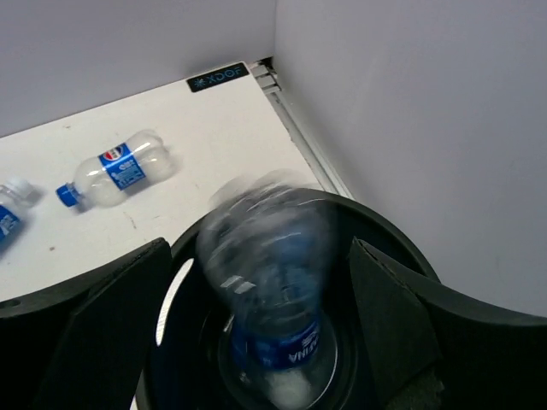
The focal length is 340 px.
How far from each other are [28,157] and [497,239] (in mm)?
635

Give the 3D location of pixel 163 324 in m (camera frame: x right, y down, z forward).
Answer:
(-0.071, 0.074, 0.215)

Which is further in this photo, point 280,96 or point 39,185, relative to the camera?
point 280,96

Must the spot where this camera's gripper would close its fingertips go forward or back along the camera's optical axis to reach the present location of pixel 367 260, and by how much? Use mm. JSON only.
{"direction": "back", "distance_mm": 27}

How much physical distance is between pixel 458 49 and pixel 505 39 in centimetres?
4.1

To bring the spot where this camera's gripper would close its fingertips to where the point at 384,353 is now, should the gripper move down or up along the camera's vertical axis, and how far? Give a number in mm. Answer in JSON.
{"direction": "down", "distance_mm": 28}

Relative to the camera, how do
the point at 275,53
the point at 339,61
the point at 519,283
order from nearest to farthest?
the point at 519,283 → the point at 339,61 → the point at 275,53

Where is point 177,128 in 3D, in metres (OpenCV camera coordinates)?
(-0.158, -0.133, 0.546)

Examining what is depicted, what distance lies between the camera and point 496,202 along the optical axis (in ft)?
1.01

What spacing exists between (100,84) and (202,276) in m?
0.43

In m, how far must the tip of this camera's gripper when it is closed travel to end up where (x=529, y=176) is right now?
0.25

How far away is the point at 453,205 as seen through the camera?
360 mm

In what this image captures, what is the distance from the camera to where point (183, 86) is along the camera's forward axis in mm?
582

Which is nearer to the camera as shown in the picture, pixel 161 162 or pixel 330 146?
pixel 161 162

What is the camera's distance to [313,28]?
1.534ft

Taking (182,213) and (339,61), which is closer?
(339,61)

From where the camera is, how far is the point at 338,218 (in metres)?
0.24

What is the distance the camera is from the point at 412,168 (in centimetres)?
39.7

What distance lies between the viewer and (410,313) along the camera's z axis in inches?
3.28

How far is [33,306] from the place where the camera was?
0.246 feet

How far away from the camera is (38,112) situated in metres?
0.51

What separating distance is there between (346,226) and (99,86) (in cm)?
48.0

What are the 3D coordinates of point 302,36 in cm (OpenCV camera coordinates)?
(4.4, -26.3, 50.2)

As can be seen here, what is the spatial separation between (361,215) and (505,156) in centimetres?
15.3

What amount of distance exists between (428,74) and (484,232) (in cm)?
16.7

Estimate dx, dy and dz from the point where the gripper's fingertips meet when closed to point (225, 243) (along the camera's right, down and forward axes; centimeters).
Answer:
(-2.7, 0.6, 8.3)

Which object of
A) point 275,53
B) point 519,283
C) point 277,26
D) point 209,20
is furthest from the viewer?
point 275,53
